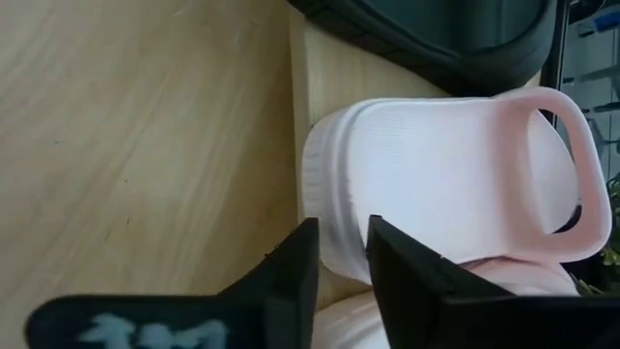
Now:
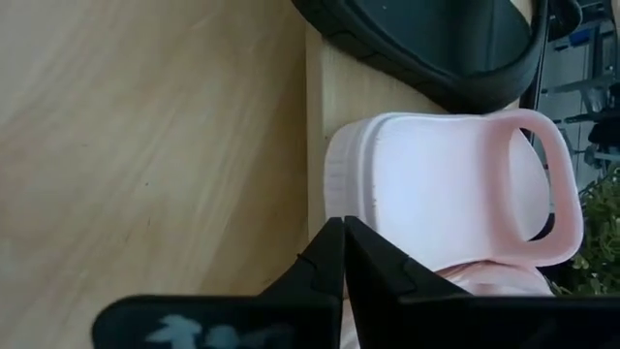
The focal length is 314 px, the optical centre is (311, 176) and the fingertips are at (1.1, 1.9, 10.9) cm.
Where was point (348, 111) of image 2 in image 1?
[338, 99]
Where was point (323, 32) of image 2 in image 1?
[305, 12]
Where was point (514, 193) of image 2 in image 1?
[536, 182]
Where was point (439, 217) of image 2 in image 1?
[444, 210]
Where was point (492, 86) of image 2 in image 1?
[502, 63]
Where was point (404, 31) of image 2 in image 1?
[396, 7]
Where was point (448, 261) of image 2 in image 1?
[456, 258]
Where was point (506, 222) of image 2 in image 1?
[526, 214]
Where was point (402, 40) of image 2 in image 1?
[394, 16]
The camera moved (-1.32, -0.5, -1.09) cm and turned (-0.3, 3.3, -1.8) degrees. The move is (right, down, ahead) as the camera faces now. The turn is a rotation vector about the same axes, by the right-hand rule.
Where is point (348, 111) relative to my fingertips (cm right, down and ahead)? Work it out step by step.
Match in image 1: (338, 99)
Lens distortion: small
With the camera's turn undone = (338, 99) rotated by (0.3, -3.3, 1.8) degrees = (322, 98)
Shift in x = 322 - 348 = -26 px
Pixels from centre = 322 - 311 = 11 px
Depth = (focal length * move right - pixels from centre * move ahead) / shift = (314 * (-1.32) - 11 * (-1.09)) / (-26) = (-414.48 - (-11.99)) / (-26) = -402.49 / (-26) = 15.5 cm
Right of the camera = (x - centre x) * depth / focal length = (348 - 311) * 15.5 / 314 = 1.8 cm
Down from the camera = (y - centre y) * depth / focal length = (111 - 176) * 15.5 / 314 = -3.2 cm
From the fingertips = (right, down, depth) - fingertips = (1.8, -3.2, 15.5) - (1.1, 1.9, 10.9) = (0.7, -5.1, 4.6) cm
Would the fingertips close on that exact spot? no
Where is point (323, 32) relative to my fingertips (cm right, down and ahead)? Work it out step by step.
Match in image 1: (305, 12)
Lens distortion: small
With the camera's turn undone = (305, 12) rotated by (0.3, -3.3, 1.8) degrees = (292, 9)
Shift in x = 292 - 323 = -31 px
Pixels from centre = 292 - 311 = -19 px
Depth = (focal length * move right - pixels from centre * move ahead) / shift = (314 * (-1.32) - (-19) * (-1.09)) / (-31) = (-414.48 - 20.71) / (-31) = -435.19 / (-31) = 14.0 cm
Right of the camera = (x - centre x) * depth / focal length = (323 - 311) * 14.0 / 314 = 0.5 cm
Down from the camera = (y - centre y) * depth / focal length = (32 - 176) * 14.0 / 314 = -6.4 cm
From the fingertips = (right, down, depth) - fingertips = (0.5, -6.4, 14.0) - (1.1, 1.9, 10.9) = (-0.6, -8.3, 3.1) cm
Would the fingertips close on that exact spot? no
